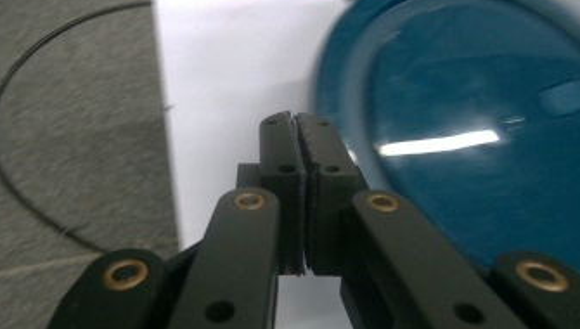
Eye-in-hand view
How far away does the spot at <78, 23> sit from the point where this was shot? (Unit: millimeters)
Estimated at 969 mm.
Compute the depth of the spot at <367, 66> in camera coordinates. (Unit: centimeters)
Close to 15.0 cm.
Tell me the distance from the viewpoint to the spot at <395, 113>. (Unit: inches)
The camera is 5.7 in from the spot at <395, 113>.
